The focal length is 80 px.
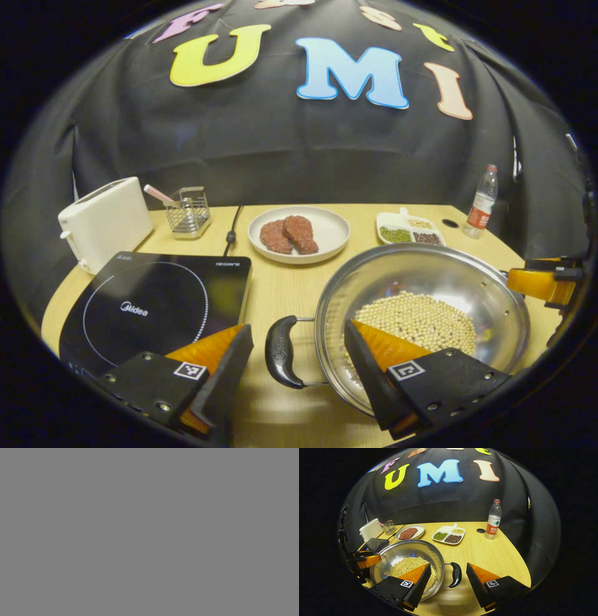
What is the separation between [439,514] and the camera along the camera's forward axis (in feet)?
1.89

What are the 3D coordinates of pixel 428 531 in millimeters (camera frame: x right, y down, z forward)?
(-139, -19, 487)

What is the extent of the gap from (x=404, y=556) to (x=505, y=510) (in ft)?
2.57

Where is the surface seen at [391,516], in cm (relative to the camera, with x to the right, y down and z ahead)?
(-62.4, -20.9, 61.2)

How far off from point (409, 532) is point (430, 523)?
0.656 ft

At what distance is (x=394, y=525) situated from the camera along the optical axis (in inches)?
20.36

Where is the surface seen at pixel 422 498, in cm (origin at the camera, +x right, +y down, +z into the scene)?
(-21.1, -32.2, 51.1)

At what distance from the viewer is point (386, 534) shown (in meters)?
0.47

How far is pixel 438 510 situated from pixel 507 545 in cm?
54.7

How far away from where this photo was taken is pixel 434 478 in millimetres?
408

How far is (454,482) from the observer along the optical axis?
425 mm

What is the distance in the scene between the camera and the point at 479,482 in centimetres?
40.2

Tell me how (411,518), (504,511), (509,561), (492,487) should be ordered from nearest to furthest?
(509,561) → (492,487) → (504,511) → (411,518)

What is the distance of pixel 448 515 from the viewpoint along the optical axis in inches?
22.78

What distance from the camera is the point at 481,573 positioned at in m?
0.10

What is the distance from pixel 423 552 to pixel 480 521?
508 millimetres

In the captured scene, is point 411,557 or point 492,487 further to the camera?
point 492,487

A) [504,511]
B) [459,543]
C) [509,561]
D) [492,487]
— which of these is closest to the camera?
[509,561]

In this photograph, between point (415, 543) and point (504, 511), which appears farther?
point (504, 511)

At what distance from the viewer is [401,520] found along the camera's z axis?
62.9cm

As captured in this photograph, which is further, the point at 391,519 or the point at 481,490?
the point at 391,519

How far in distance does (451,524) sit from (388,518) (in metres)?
0.72

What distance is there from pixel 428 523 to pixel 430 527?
0.09 m
